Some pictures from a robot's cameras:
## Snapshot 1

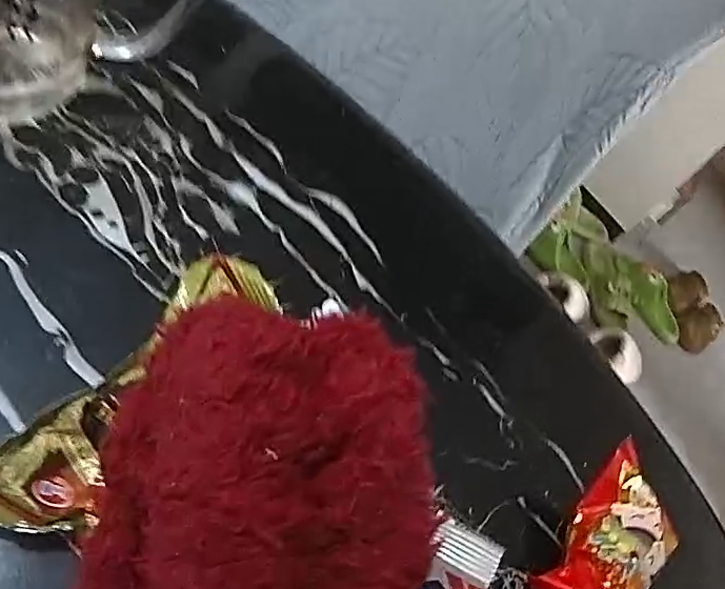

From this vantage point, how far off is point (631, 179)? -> About 152.8 centimeters.
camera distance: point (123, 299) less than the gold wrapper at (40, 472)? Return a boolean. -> false
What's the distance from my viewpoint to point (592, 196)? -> Roughly 161.2 centimeters.
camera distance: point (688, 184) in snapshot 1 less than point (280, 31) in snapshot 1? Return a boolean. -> false
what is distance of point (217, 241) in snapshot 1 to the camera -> 22.9 centimeters, roughly.
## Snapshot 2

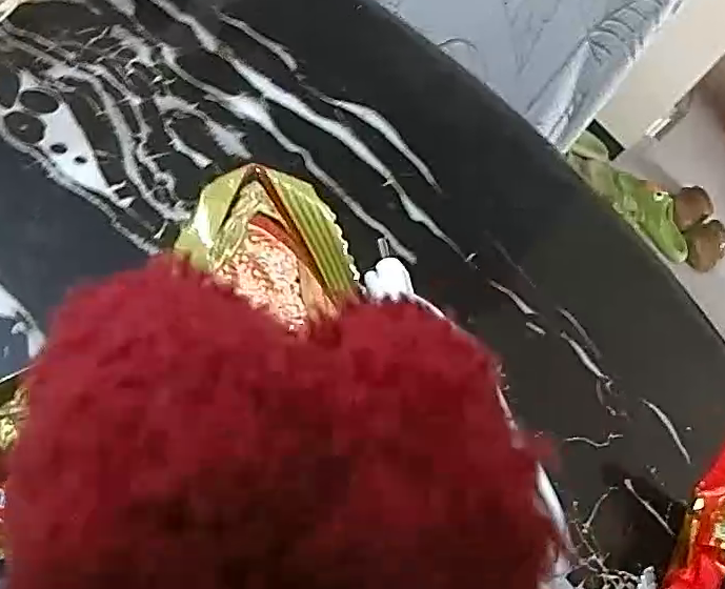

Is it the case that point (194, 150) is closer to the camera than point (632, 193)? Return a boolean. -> true
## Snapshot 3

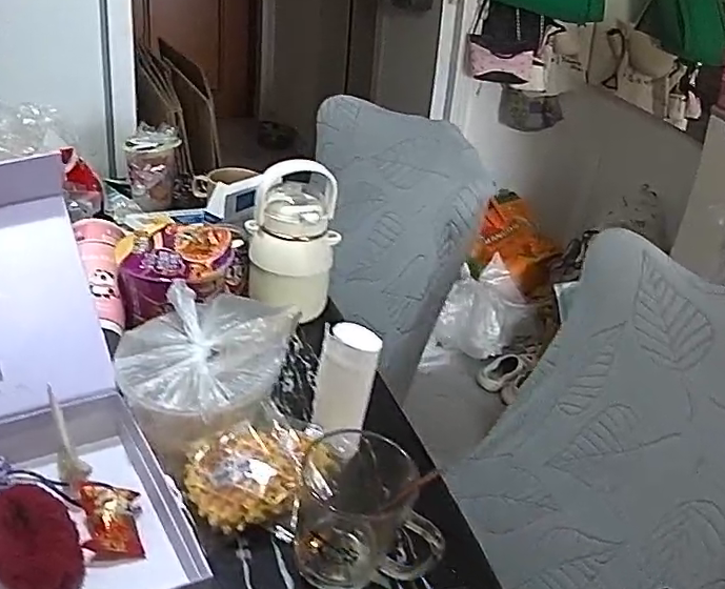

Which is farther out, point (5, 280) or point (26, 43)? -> That would be point (26, 43).
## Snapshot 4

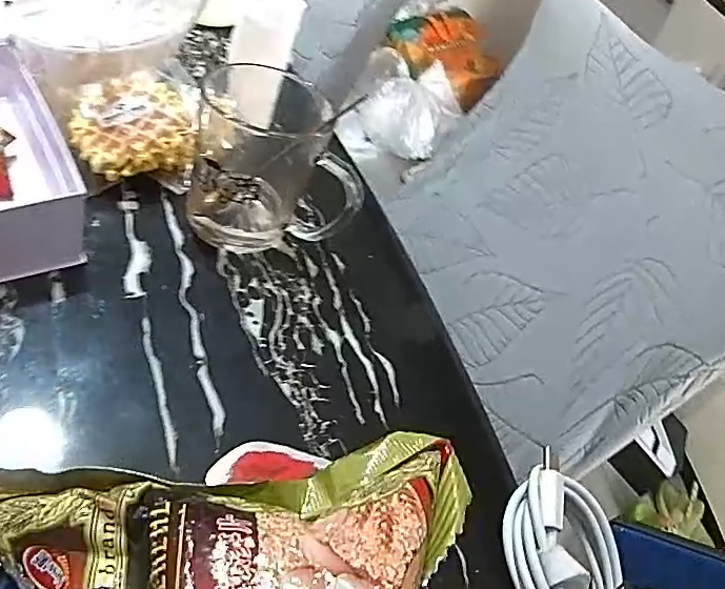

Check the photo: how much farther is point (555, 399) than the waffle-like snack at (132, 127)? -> Roughly 17.6 centimeters farther from the camera.
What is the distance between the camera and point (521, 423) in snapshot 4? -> Around 62.7 centimeters.
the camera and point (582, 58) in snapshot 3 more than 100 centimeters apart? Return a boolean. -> true
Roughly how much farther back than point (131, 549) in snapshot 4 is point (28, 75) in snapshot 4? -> 34.0 centimeters, approximately.
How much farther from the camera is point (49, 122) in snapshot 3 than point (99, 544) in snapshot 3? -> That's about 36.3 centimeters.
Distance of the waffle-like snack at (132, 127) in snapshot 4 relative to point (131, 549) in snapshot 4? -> 40.1 centimeters or so.
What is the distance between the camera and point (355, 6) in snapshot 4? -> About 74.2 centimeters.
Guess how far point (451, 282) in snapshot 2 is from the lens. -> 18.1 centimeters.
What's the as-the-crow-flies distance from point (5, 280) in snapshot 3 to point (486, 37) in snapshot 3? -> Around 180.5 centimeters.
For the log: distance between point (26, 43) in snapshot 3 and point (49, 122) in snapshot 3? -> About 28.1 centimeters apart.
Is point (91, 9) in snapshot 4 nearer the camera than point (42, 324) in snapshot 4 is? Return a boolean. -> false
